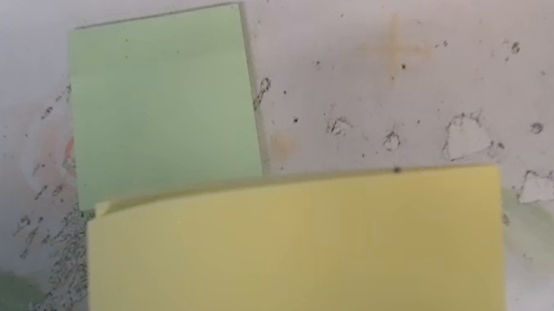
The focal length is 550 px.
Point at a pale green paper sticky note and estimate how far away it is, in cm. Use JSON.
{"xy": [159, 74], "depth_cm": 23.7}
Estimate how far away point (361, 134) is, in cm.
23.5
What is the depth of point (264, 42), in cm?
24.4
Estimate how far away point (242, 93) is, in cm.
23.6
